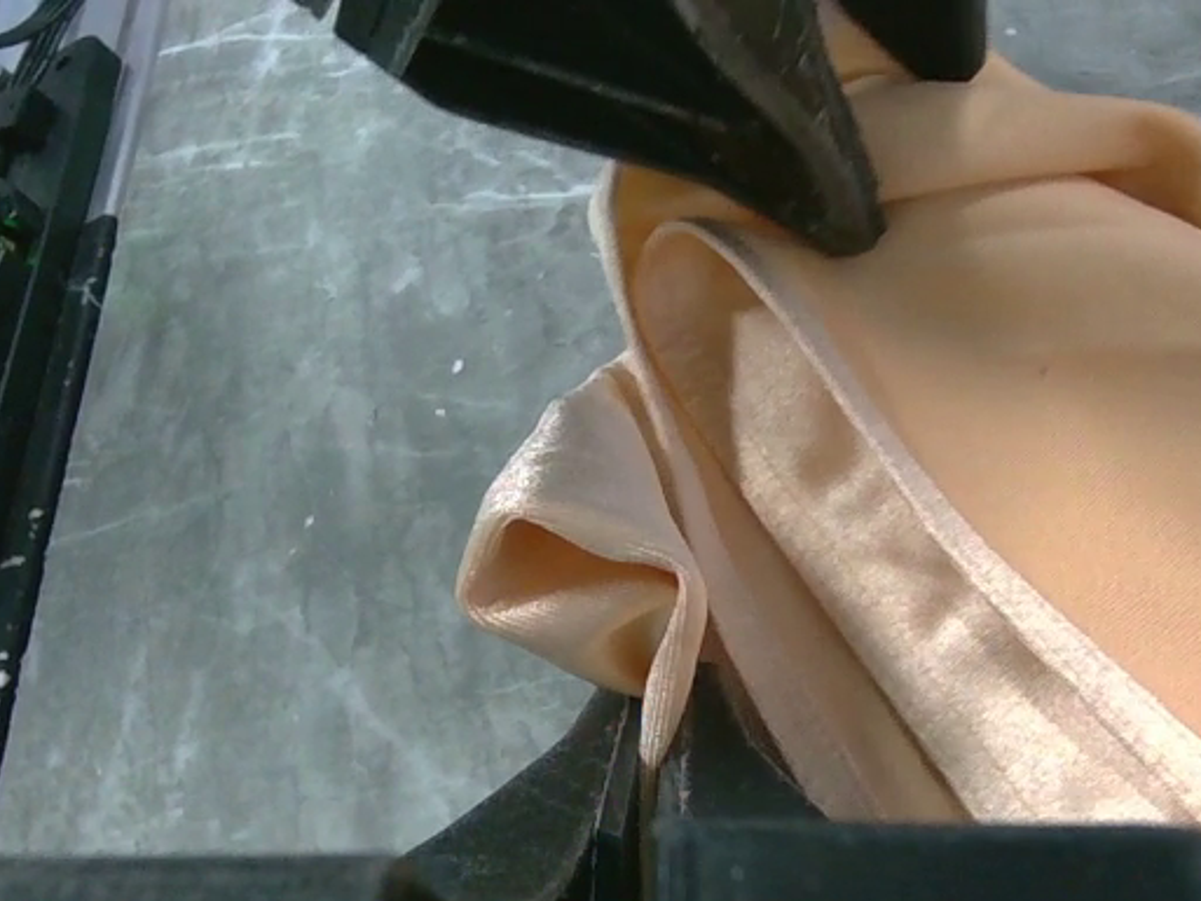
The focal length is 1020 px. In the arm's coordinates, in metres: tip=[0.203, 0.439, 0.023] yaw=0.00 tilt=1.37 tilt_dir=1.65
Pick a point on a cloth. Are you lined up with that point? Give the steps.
Cloth: at (1124, 544)
Where the gripper would land if lowered vertically: (672, 684)
Error right in the image ≈ 0.065 m
Error up in the image ≈ 0.013 m
Image right, in the arm's axes = (cos(yaw), sin(yaw)) = (cos(0.00), sin(0.00)) = (1.000, 0.000)
Image up, in the arm's axes = (-sin(yaw), cos(yaw)) = (0.000, 1.000)
Move = error right × image right + error up × image up = 0.065 × (1.000, 0.000) + 0.013 × (0.000, 1.000) = (0.065, 0.013) m
New position = tip + move = (0.203, 0.439) + (0.065, 0.013) = (0.268, 0.452) m
Distance to move = √(0.065² + 0.013²) = 0.066 m
Lined up (within 0.02 m)? 0.066 ≥ 0.02, so no
